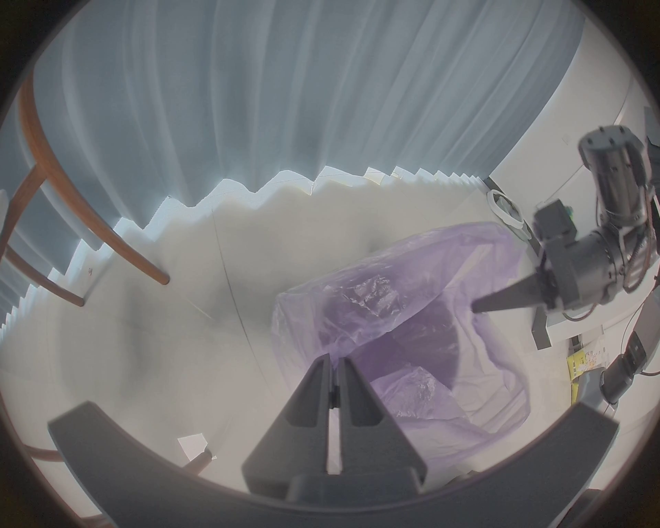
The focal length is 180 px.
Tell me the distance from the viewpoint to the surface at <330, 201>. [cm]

63.2 cm or so.

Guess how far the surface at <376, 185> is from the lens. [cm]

Maybe 75.9 cm.

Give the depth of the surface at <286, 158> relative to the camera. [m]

0.557 m or so.

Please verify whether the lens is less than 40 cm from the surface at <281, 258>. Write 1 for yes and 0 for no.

0

